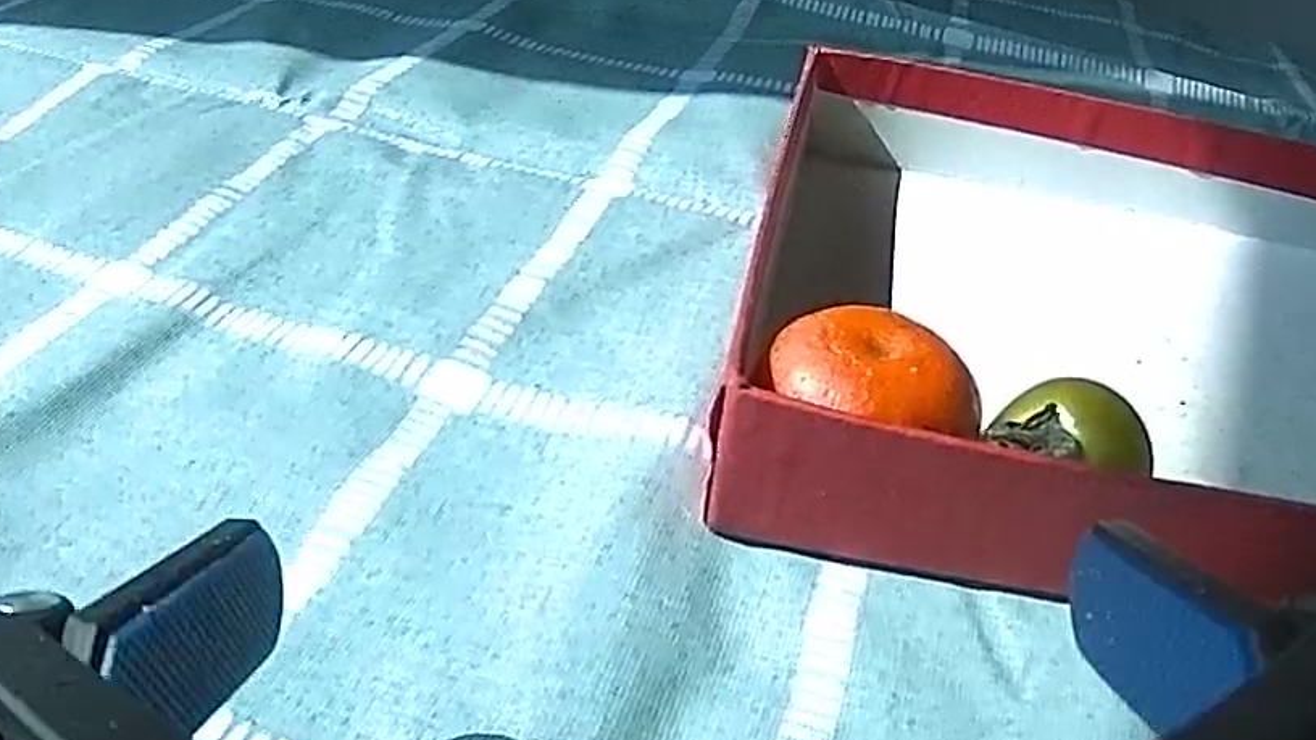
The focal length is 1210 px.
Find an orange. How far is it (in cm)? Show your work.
Position in the image: (868, 361)
Endpoints: (773, 343), (972, 383)
Apparent size = √((972 − 773)² + (383 − 343)²) = 203 px
Real size ≈ 3.8 cm
Depth = focal length × real size ÷ apparent size = 1210 × 3.8 ÷ 203 = 22.7 cm
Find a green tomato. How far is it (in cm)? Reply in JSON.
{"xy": [1074, 421], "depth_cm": 20.8}
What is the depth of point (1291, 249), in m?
0.358
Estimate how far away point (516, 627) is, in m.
0.192
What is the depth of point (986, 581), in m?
0.212
